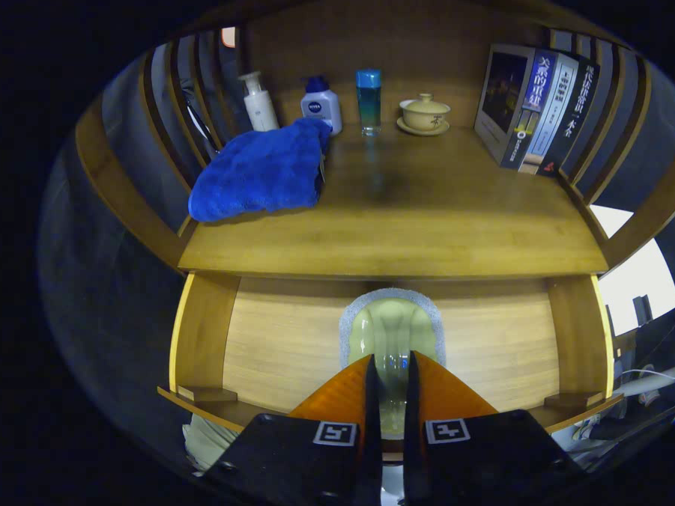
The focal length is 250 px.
In this photo, of the crumpled blue towel at (258, 174) and the lidded tea bowl at (424, 114), the one closer to the camera is the crumpled blue towel.
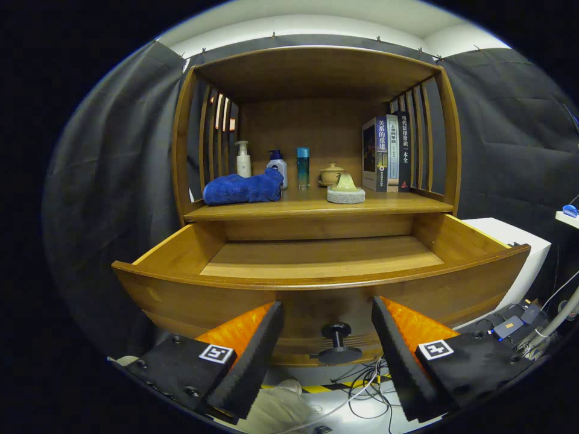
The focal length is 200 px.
In this photo, of the spot at (297, 216) and the white pump bottle at (243, 160), the one closer to the camera is the spot at (297, 216).
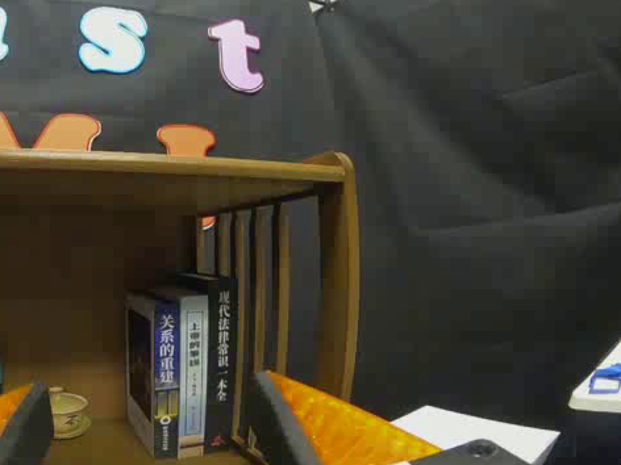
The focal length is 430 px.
In this photo, of the saucer at (67, 413) and the spot at (28, 47), the one closer to the camera is the saucer at (67, 413).
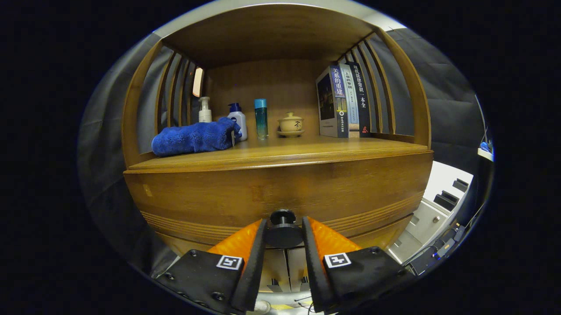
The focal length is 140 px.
In this photo, of the spot at (207, 215) and the round dark knob at (282, 229), the one closer to the camera is the round dark knob at (282, 229).
